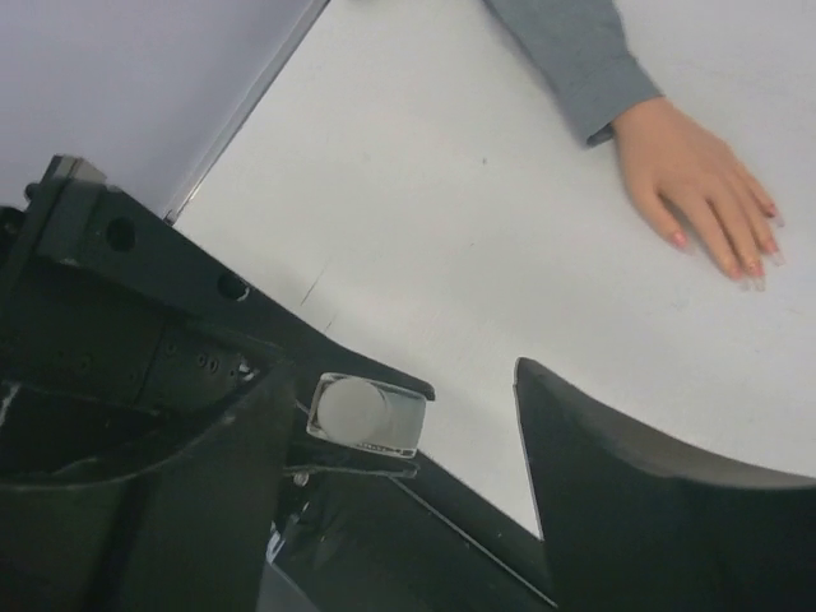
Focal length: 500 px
(1) How far is the small bottle at (358, 413) from me, looking through this camera? Reply in plain English.
Solution: 0.153m, roughly.
(2) Width of the small bottle at (358, 413) please. Reply in plain English.
Solution: The small bottle at (358, 413): about 0.021m.
(3) Longest visible extent of the small bottle at (358, 413)? Reply in plain English.
Solution: 0.037m end to end.
